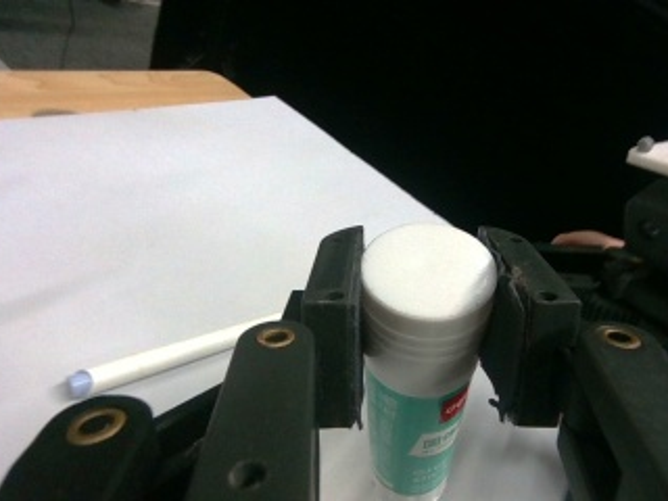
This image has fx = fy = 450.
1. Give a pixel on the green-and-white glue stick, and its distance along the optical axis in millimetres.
(418, 345), 86 mm
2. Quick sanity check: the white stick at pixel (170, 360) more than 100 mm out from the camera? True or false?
True.
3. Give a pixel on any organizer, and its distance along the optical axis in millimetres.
This photo doesn't show any organizer.
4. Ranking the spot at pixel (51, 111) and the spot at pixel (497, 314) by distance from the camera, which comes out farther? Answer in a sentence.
The more distant is the spot at pixel (51, 111).
